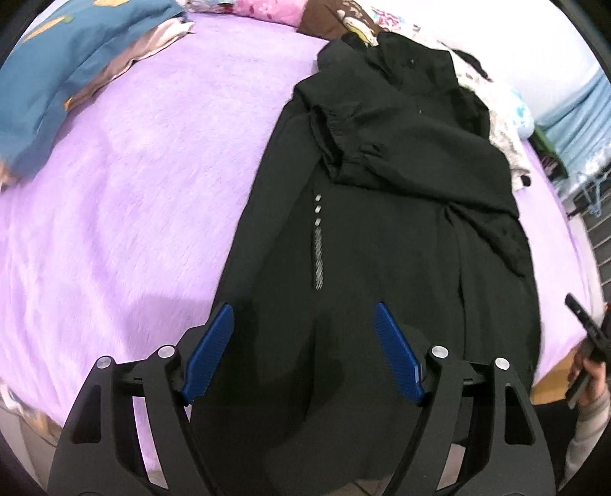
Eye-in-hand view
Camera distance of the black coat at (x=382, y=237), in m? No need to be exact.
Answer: 0.24 metres
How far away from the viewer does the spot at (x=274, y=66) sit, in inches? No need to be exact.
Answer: 15 inches
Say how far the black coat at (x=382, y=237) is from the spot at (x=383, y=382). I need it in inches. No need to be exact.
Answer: 6 inches
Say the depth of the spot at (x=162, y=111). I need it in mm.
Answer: 254 millimetres
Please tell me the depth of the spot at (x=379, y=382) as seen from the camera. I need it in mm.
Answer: 176 millimetres
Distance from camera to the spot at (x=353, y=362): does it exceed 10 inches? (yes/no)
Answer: no
